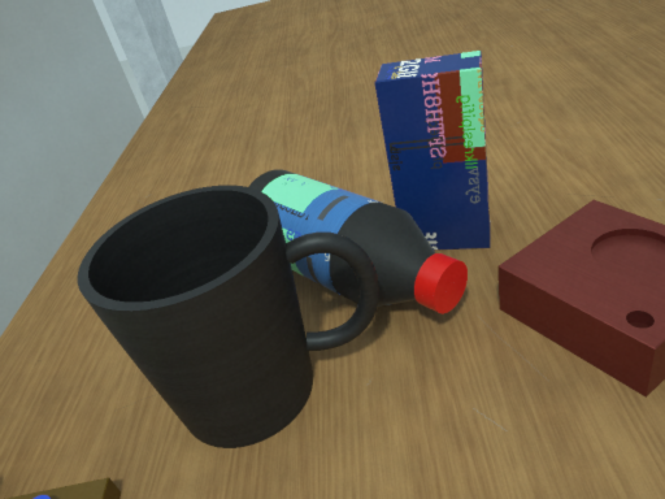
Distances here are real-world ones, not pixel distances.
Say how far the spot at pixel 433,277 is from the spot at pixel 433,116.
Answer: 9 cm
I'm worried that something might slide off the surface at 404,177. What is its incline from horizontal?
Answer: 90 degrees
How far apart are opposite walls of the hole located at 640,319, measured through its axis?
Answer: 1 cm
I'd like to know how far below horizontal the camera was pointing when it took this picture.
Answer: 35 degrees
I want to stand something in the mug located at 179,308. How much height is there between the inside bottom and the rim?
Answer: 10 cm
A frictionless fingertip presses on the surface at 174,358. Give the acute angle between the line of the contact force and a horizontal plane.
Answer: 4 degrees
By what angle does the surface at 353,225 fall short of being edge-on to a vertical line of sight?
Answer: 69 degrees
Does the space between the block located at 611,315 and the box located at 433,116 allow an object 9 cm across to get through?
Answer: No
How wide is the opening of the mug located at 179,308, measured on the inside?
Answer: 8 cm
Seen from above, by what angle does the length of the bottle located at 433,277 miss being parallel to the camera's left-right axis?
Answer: 46 degrees
